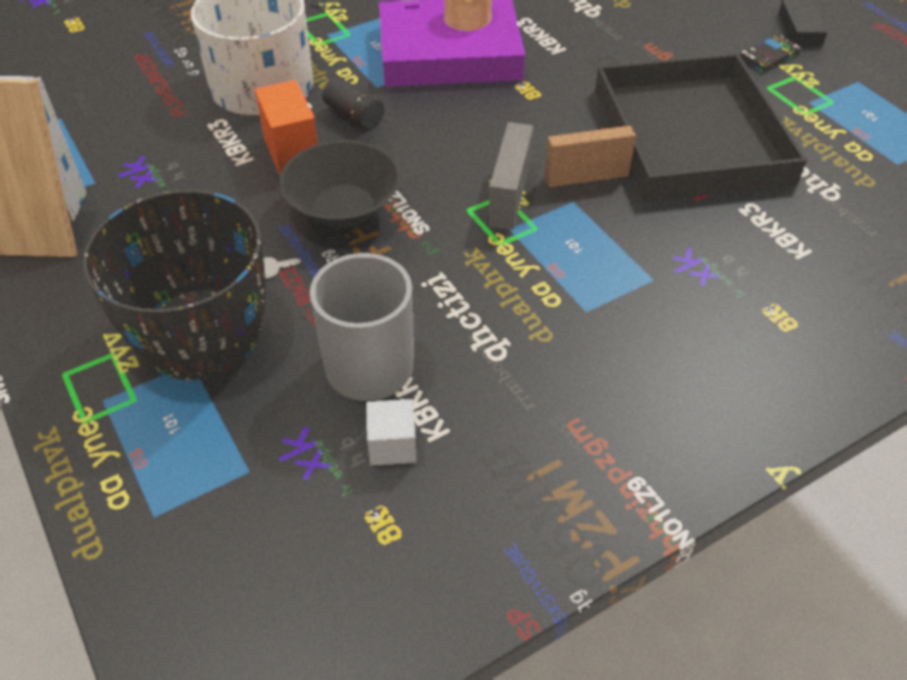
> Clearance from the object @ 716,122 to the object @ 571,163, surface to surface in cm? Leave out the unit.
0.5
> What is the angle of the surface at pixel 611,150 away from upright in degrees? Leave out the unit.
0
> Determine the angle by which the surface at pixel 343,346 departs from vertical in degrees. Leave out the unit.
0
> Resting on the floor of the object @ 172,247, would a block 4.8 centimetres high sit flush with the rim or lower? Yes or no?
Yes
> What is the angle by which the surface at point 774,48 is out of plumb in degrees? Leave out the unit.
90
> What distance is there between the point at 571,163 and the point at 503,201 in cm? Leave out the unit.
9.2
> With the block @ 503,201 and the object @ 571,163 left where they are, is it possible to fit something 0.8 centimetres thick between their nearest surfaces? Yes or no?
Yes
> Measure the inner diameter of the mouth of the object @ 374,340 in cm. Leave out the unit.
6.8
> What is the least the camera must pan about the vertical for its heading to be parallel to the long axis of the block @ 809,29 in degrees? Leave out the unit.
0
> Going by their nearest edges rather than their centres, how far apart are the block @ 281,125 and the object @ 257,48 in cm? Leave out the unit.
3.8
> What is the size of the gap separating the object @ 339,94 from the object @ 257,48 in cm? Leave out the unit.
3.1
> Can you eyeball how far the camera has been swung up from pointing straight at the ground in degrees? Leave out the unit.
40
